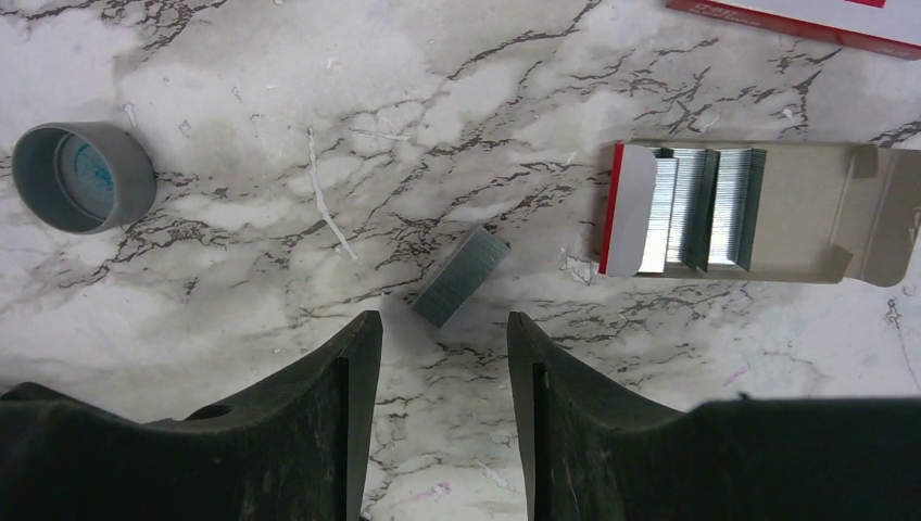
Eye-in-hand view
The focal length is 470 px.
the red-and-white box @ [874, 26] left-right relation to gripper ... right
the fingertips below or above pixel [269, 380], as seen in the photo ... above
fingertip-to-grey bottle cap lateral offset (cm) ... 12 left
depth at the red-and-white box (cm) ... 12
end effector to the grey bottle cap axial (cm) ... 3
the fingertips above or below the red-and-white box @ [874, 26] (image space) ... below
